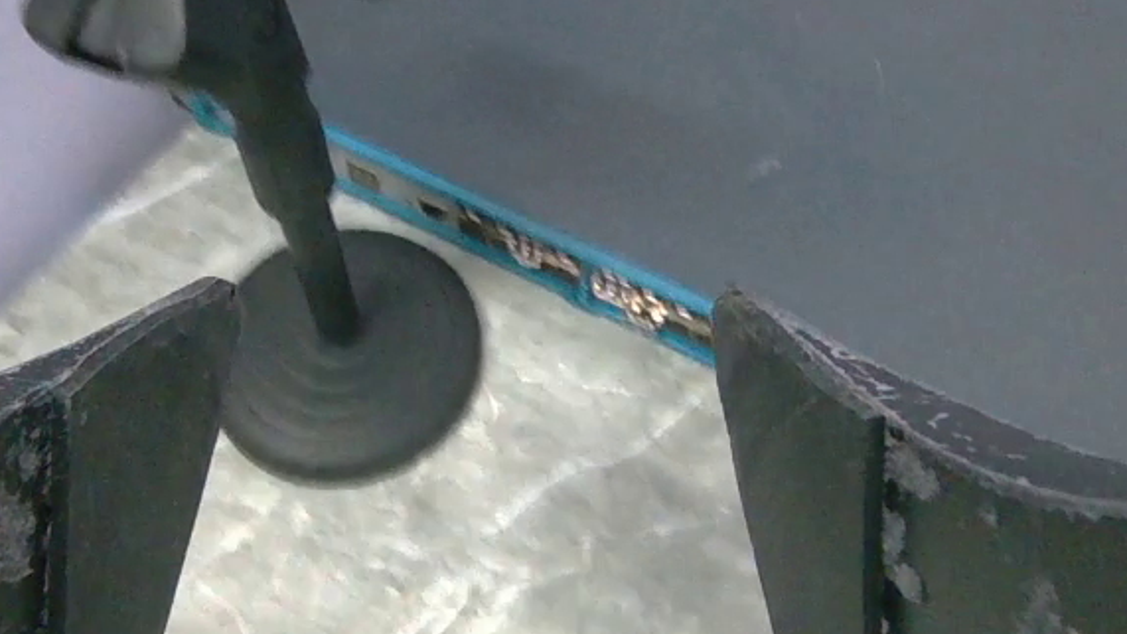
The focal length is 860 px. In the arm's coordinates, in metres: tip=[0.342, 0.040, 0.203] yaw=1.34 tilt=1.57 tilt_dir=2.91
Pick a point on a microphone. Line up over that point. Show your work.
Microphone: pixel (302, 168)
Going straight down, the gripper lands at: (467, 589)
Error right in the picture ≈ -0.051 m
Error up in the picture ≈ 0.077 m
Picture right, in the arm's axes = (cos(yaw), sin(yaw)) = (cos(1.34), sin(1.34)) = (0.229, 0.973)
Picture up, in the arm's axes = (-sin(yaw), cos(yaw)) = (-0.973, 0.229)
Move = error right × picture right + error up × picture up = -0.051 × (0.229, 0.973) + 0.077 × (-0.973, 0.229) = (-0.087, -0.032) m
Target = tip + move = (0.342, 0.040) + (-0.087, -0.032) = (0.255, 0.008) m
Distance to move = √((-0.087)² + (-0.032)²) = 0.093 m
Lined up before the move (within 0.02 m)? 0.093 ≥ 0.02, so no
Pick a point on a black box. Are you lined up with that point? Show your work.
Black box: pixel (859, 113)
Going straight down, the gripper lands at: (467, 589)
Error right in the picture ≈ 0.164 m
Error up in the picture ≈ 0.185 m
Picture right, in the arm's axes = (cos(yaw), sin(yaw)) = (cos(1.34), sin(1.34)) = (0.229, 0.973)
Picture up, in the arm's axes = (-sin(yaw), cos(yaw)) = (-0.973, 0.229)
Move = error right × picture right + error up × picture up = 0.164 × (0.229, 0.973) + 0.185 × (-0.973, 0.229) = (-0.142, 0.202) m
Target = tip + move = (0.342, 0.040) + (-0.142, 0.202) = (0.200, 0.242) m
Distance to move = √((-0.142)² + 0.202²) = 0.247 m
Lined up (within 0.02 m)? 0.247 ≥ 0.02, so no
